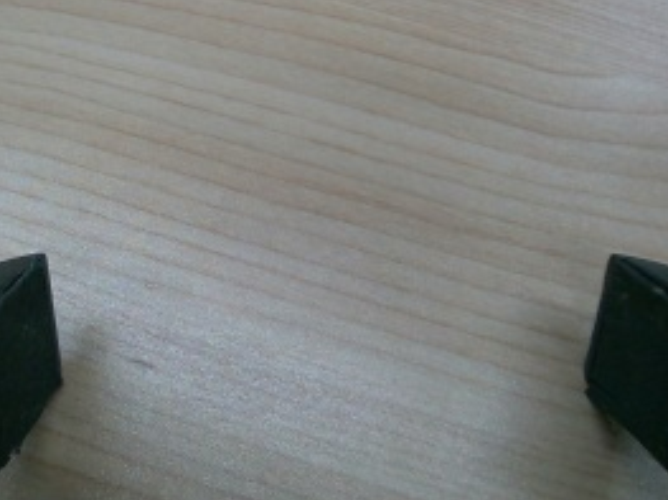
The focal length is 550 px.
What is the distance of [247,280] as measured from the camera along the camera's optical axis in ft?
0.330

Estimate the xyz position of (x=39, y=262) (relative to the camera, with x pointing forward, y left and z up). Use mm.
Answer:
(72, 41, -2)

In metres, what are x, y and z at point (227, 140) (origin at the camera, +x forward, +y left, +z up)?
(0.114, 0.023, 0.023)

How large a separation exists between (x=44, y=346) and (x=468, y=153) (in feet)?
0.289

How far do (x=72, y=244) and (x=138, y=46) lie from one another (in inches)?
2.04

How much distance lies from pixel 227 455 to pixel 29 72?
94 millimetres

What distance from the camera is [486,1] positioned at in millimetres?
139

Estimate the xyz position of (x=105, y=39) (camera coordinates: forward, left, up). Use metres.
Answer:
(0.123, 0.054, 0.050)

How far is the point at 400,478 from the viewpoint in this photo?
89 mm

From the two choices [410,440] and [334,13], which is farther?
[334,13]

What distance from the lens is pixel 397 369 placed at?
3.80 inches

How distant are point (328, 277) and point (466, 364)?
2.8 centimetres

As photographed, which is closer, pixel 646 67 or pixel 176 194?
pixel 176 194

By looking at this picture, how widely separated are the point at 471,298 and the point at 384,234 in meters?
0.019

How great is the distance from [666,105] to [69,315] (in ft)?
0.434

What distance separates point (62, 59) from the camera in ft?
0.390

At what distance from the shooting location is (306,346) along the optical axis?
0.096 metres

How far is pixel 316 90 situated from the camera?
122mm

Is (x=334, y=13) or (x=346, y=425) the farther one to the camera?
(x=334, y=13)

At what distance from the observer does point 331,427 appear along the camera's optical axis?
0.091 meters

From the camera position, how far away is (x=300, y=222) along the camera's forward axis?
107mm
